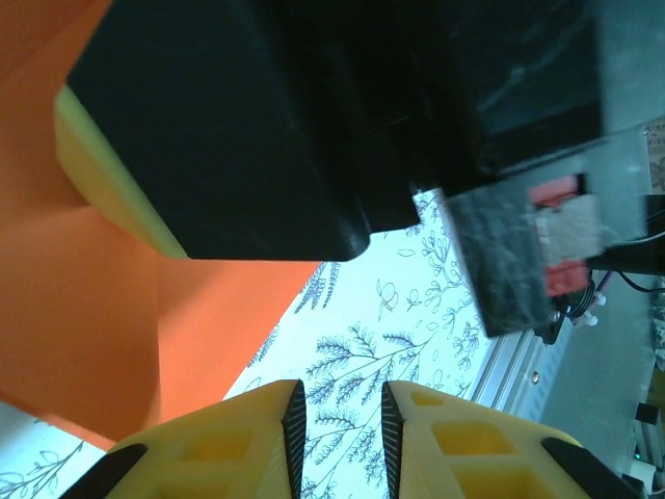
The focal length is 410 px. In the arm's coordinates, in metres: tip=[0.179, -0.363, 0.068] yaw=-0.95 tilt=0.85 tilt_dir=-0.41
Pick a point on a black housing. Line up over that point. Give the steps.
Black housing: at (260, 125)
Spot straight below the gripper: (229, 350)
Error right in the picture ≈ -0.028 m, ignoring height (the point only appears right of the landing spot because of the viewpoint)
Error up in the picture ≈ 0.056 m
Picture right, in the arm's axes = (cos(yaw), sin(yaw)) = (cos(-0.95), sin(-0.95)) = (0.582, -0.813)
Picture up, in the arm's axes = (-sin(yaw), cos(yaw)) = (0.813, 0.582)
Move = error right × picture right + error up × picture up = -0.028 × (0.582, -0.813) + 0.056 × (0.813, 0.582) = (0.029, 0.055) m
Goal = tip + move = (0.179, -0.363) + (0.029, 0.055) = (0.208, -0.308) m
Length of the move = √(0.029² + 0.055²) = 0.062 m
Lined up to begin with (within 0.02 m)? 0.062 ≥ 0.02, so no
